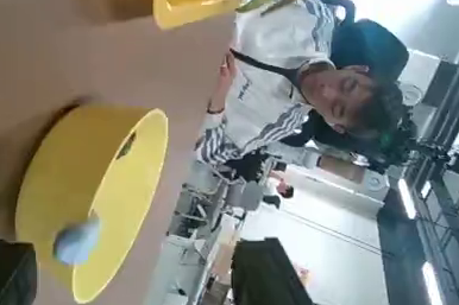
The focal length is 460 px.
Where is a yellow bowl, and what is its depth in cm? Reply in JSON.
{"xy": [96, 164], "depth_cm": 22.3}
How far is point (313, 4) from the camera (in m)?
1.311
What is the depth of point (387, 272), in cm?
570.3
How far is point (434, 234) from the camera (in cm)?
544.9
